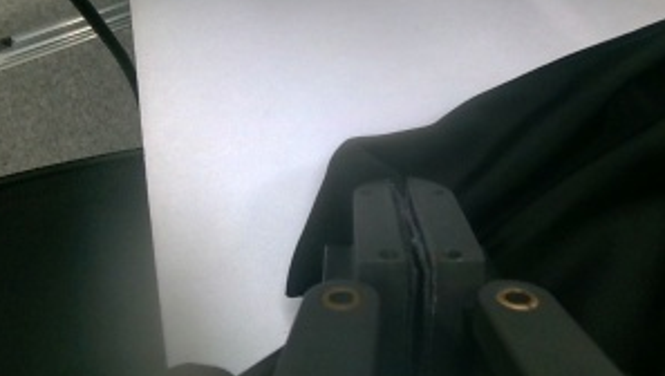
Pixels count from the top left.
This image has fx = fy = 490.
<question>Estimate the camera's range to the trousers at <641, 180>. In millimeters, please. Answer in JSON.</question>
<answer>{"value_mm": 106}</answer>
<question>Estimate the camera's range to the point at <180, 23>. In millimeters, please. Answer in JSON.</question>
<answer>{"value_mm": 168}</answer>
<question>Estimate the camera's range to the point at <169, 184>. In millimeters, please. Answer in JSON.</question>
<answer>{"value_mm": 140}</answer>
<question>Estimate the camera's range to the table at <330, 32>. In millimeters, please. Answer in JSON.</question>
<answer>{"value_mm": 159}</answer>
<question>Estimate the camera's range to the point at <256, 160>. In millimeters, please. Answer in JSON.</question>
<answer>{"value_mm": 140}</answer>
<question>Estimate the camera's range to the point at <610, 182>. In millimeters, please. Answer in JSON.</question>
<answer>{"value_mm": 104}</answer>
